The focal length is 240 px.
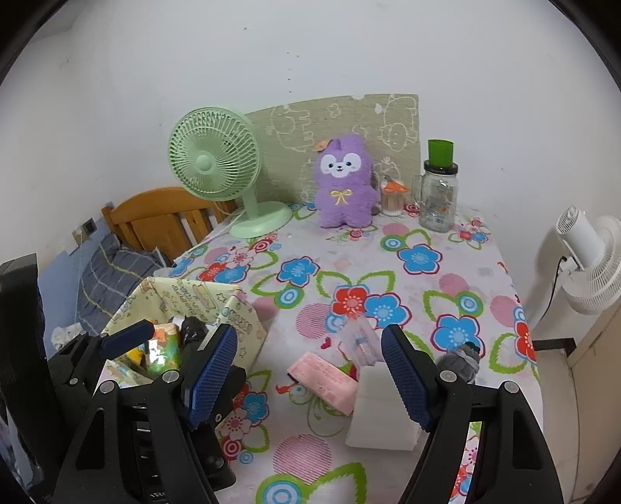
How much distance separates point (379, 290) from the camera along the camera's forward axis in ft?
1.163

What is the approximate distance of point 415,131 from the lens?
1.489 ft

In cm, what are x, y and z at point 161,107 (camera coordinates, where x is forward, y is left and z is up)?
(56.2, 50.0, 53.8)

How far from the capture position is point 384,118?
1.507 feet

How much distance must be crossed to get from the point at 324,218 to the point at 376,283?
0.690ft

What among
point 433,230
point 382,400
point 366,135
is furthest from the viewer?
point 366,135

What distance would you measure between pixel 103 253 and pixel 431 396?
1.428 meters

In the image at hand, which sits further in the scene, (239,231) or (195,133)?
(239,231)

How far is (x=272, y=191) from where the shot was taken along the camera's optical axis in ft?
2.221

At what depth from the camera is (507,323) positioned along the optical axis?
24.7 centimetres

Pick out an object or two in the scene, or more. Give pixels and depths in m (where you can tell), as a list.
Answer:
- clear packet (360, 341)
- white block (377, 418): 0.186 m

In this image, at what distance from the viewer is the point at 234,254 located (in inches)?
20.14

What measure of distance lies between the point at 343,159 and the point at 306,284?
28.7 centimetres

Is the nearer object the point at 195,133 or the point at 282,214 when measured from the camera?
the point at 195,133

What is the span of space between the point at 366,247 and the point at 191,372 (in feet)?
1.349

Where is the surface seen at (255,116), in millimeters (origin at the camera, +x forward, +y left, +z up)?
(539, 142, 400)

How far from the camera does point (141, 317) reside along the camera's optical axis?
303 millimetres

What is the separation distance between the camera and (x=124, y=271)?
84.0 cm
